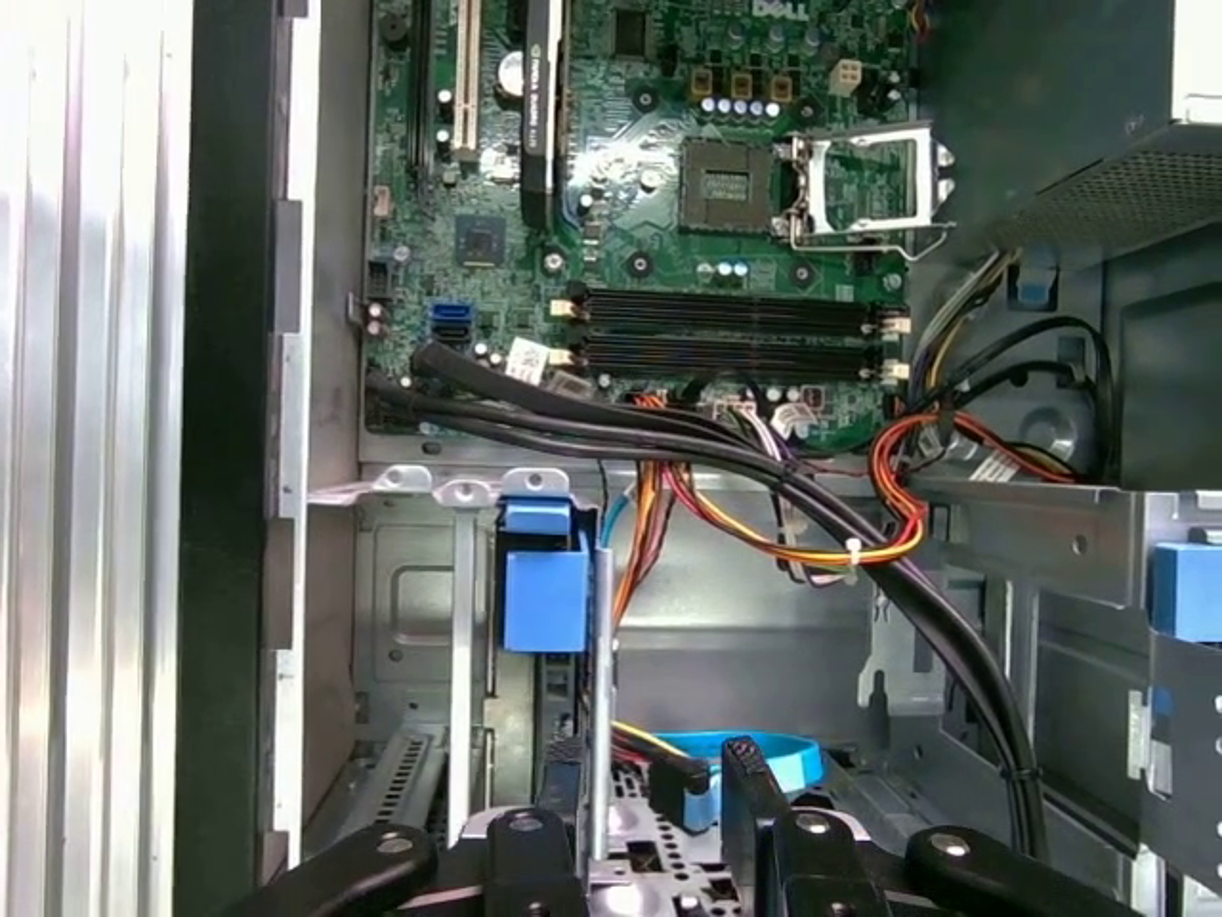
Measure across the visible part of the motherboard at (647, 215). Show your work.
True size ≈ 21.6 cm
Edge pixels: (369, 205), (852, 224)
Apparent size = √((852 − 369)² + (224 − 205)²) = 483 px
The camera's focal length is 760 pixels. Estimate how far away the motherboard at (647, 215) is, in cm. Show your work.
Depth = focal length × true size / apparent size = 760 × 21.6 / 483 = 34.0 cm
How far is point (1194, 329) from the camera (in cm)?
31.6
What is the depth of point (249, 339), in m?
0.17
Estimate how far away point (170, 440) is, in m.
0.34
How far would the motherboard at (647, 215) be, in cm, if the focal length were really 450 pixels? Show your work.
Depth = focal length × true size / apparent size = 450 × 21.6 / 483 = 20.1 cm
